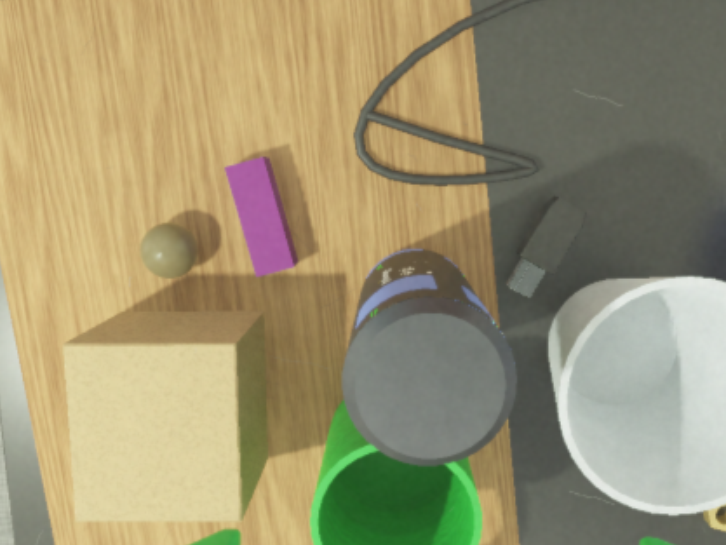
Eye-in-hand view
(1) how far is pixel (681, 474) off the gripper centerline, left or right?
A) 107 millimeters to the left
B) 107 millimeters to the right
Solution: B)
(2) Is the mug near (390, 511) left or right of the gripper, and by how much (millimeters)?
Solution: 11 millimeters to the left
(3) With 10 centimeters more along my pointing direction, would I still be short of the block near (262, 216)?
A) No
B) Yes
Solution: B)
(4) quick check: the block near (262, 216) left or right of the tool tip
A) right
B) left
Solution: B)
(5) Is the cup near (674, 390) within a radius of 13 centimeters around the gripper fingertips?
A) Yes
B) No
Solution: B)
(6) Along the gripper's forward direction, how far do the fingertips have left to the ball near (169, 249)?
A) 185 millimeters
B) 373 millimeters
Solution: A)
